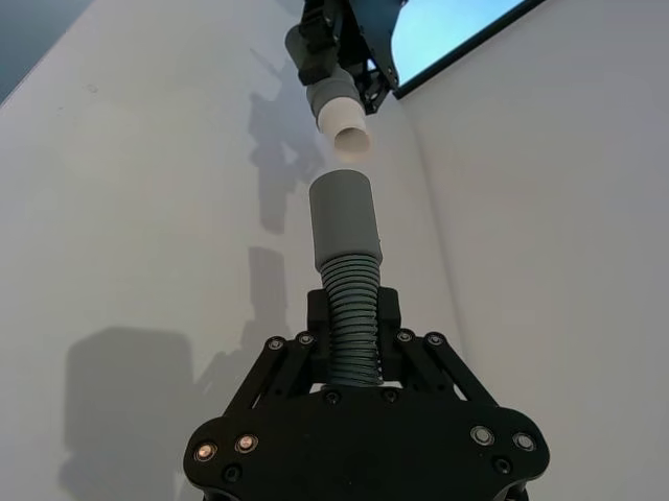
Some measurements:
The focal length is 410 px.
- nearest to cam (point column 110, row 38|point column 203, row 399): point column 203, row 399
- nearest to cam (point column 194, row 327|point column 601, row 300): point column 194, row 327
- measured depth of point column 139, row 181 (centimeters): 24.8
